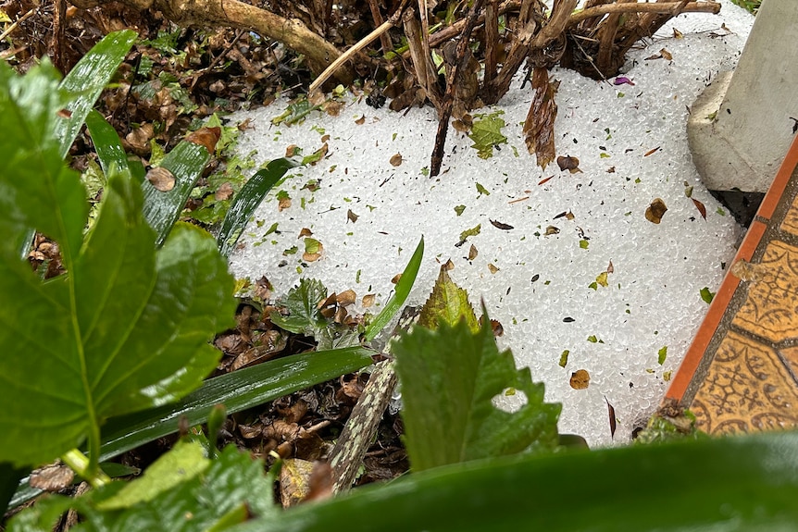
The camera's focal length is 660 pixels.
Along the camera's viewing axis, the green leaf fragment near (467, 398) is 8.5 in out.
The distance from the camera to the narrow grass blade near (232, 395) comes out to 14.9 in.
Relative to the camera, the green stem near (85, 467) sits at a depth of 8.0 in.
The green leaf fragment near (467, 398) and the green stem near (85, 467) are 4.7 in apart.
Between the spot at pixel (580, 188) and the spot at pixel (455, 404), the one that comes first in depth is the spot at pixel (455, 404).
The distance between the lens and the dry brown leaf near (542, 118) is 21.6 in.
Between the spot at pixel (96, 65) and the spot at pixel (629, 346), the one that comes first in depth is the spot at pixel (96, 65).
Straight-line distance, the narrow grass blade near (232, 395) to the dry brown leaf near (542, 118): 13.2 in.
